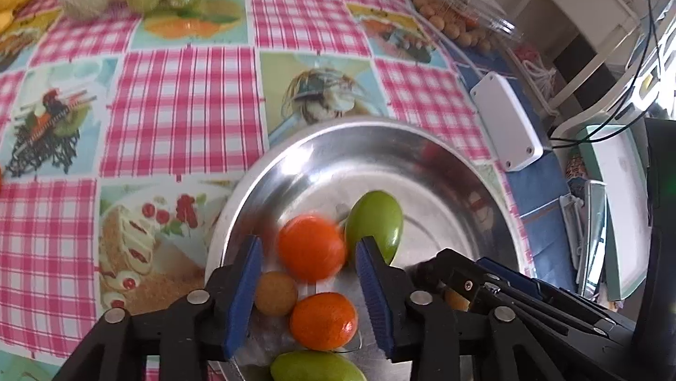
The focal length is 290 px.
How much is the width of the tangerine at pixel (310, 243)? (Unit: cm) roughly 3.6 cm
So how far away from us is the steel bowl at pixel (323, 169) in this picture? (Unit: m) Around 0.201 m.
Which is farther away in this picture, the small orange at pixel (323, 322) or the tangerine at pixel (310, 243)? It would be the tangerine.
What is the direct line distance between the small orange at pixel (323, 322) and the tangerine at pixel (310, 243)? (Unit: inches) Roughly 1.7 in in a straight line.
